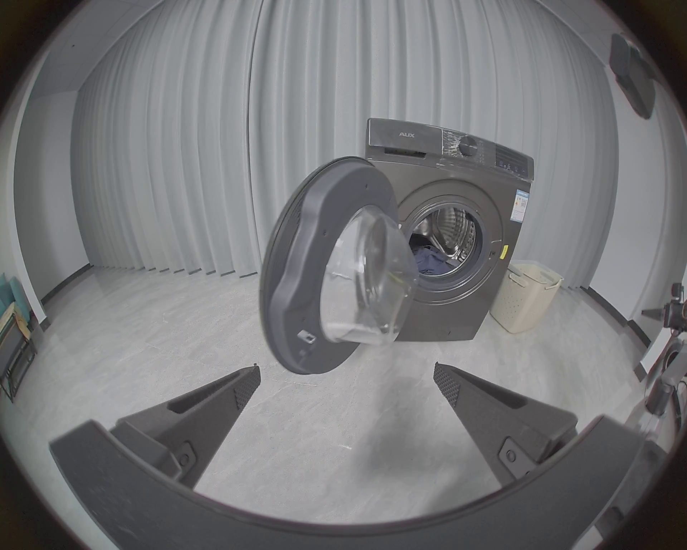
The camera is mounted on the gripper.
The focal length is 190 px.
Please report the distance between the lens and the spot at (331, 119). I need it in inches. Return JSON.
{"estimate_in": 32.8}
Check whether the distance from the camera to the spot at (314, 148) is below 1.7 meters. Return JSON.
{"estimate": true}
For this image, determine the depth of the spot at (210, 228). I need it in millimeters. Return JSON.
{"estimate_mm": 1113}
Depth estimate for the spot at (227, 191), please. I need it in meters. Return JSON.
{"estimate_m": 0.996}
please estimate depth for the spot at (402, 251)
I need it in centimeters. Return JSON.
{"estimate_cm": 37.3}
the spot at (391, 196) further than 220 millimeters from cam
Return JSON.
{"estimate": true}
